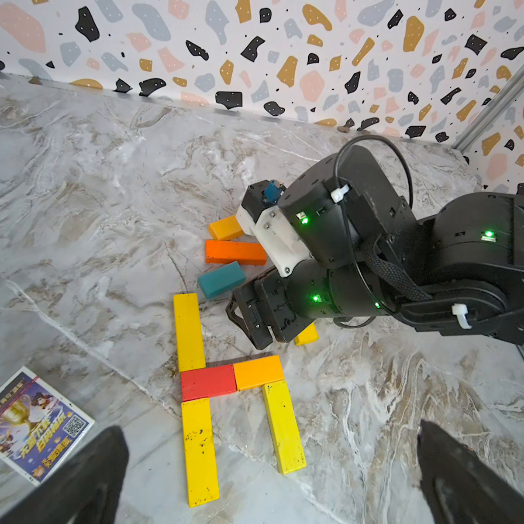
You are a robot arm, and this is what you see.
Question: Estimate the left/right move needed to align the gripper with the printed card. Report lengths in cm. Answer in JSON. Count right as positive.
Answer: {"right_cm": -22}

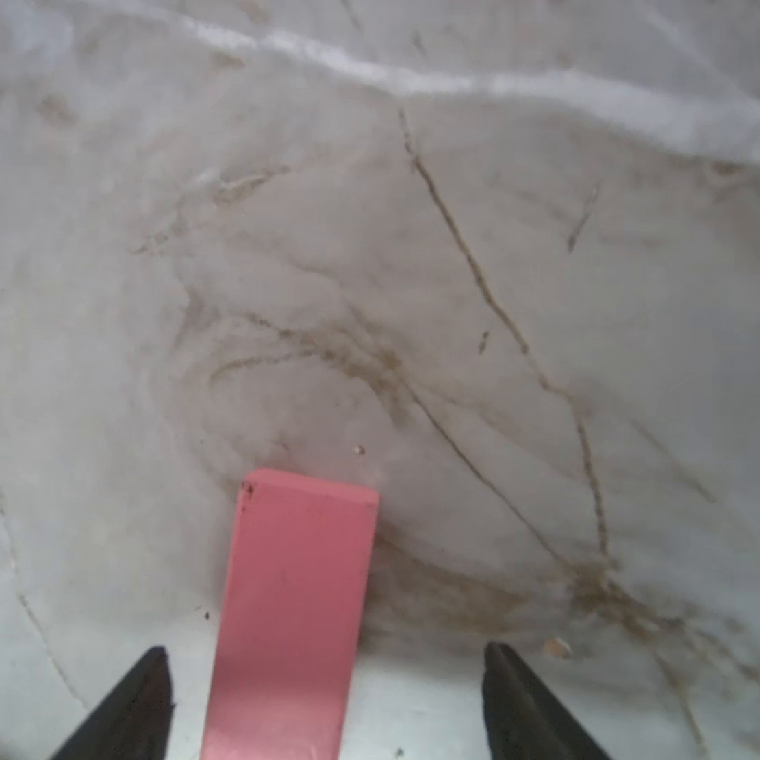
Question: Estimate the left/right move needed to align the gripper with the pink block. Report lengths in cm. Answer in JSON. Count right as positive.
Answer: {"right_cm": -1}

